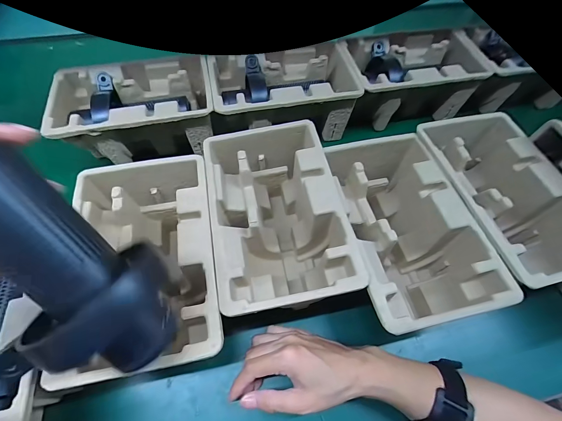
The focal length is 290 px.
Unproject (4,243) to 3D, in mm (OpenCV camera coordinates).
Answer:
(-160, 19, 170)

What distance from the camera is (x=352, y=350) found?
30.9 cm

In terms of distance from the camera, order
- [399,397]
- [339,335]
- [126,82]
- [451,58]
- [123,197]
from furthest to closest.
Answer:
1. [451,58]
2. [126,82]
3. [339,335]
4. [123,197]
5. [399,397]

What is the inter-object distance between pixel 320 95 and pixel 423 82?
0.166 meters

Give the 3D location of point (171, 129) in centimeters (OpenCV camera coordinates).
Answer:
(-17.0, -12.6, 45.6)

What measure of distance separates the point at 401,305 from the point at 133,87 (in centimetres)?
48.2

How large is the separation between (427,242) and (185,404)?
1.082 ft

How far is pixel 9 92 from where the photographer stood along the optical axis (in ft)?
2.231

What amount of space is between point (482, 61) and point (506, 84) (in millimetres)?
61

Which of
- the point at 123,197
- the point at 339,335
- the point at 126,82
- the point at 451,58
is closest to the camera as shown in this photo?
the point at 123,197

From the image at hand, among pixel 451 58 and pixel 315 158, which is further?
pixel 451 58

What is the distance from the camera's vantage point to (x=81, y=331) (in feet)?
0.559

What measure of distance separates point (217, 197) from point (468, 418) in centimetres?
32.8

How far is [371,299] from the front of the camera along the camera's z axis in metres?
0.276

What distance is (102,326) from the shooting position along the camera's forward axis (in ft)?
0.584

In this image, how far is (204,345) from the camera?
251mm

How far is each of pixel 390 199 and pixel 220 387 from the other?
1.038 ft

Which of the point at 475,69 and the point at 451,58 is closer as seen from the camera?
the point at 475,69

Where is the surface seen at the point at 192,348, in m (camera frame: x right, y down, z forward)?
(-0.075, 0.117, 0.249)

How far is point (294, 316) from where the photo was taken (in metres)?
0.410

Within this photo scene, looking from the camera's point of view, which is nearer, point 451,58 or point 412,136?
point 412,136

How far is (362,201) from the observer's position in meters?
0.363

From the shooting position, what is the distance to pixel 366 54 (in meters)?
0.515
